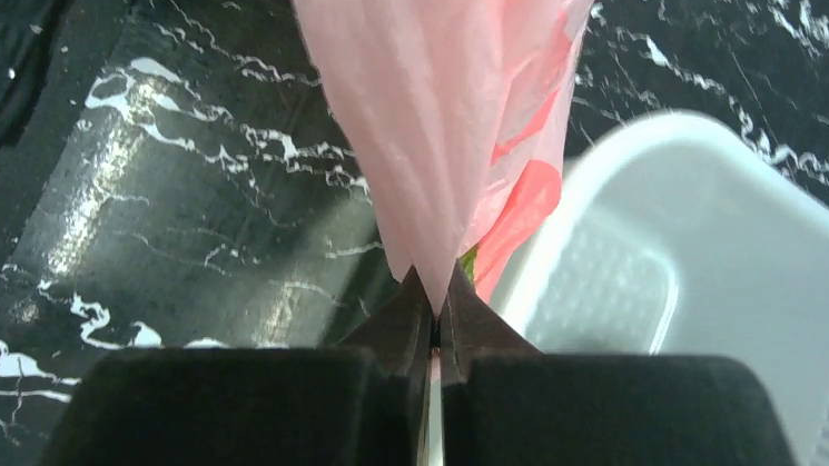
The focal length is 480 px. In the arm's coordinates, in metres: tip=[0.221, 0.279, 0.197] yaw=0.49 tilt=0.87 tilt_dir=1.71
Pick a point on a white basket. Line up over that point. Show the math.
White basket: at (749, 267)
Going straight down, the gripper lands at: (331, 216)
Offset right in the picture ≈ 0.290 m
Offset up in the picture ≈ -0.043 m
Picture right, in the arm's axes = (cos(yaw), sin(yaw)) = (cos(0.49), sin(0.49)) = (0.882, 0.471)
Picture up, in the arm's axes = (-sin(yaw), cos(yaw)) = (-0.471, 0.882)
Move = offset right × picture right + offset up × picture up = 0.290 × (0.882, 0.471) + (-0.043) × (-0.471, 0.882) = (0.276, 0.099) m
Target = tip + move = (0.221, 0.279) + (0.276, 0.099) = (0.497, 0.378) m
Length of the move = √(0.276² + 0.099²) = 0.293 m
Lined up before the move (within 0.02 m)? 0.293 ≥ 0.02, so no
